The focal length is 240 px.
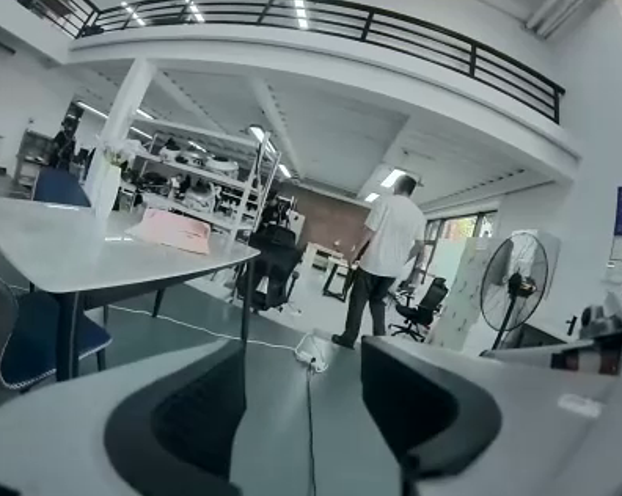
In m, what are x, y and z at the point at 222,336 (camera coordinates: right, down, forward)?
(-0.639, 0.657, 1.629)

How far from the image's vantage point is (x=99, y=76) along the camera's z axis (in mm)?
3107

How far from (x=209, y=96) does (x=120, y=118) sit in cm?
183.4

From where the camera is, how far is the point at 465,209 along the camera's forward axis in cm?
435.7

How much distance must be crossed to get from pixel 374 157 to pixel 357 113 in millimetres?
1406

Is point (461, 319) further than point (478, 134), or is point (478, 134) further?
point (461, 319)

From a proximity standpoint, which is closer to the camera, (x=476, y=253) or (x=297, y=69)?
(x=297, y=69)

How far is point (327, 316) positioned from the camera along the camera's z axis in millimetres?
3556

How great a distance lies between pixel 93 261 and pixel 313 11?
3.362 metres

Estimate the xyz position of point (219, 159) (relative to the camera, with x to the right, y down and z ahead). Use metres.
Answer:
(-0.980, -0.941, 2.315)

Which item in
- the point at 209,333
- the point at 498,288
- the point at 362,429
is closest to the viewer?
the point at 362,429

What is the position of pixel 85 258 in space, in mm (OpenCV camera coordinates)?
(-500, 34, 407)

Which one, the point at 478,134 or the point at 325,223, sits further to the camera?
the point at 325,223

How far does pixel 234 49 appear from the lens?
6.530ft

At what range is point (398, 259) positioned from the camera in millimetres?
2206

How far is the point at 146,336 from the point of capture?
1.253 meters

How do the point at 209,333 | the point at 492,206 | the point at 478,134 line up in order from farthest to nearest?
1. the point at 492,206
2. the point at 478,134
3. the point at 209,333

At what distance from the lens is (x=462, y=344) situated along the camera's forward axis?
2.576 m

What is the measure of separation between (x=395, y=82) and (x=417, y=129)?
40.91 inches

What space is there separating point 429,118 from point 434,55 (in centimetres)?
90.1

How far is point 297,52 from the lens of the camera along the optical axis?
6.358 ft

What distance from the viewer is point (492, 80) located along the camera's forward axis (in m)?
1.974

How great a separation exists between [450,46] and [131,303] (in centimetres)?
404.3
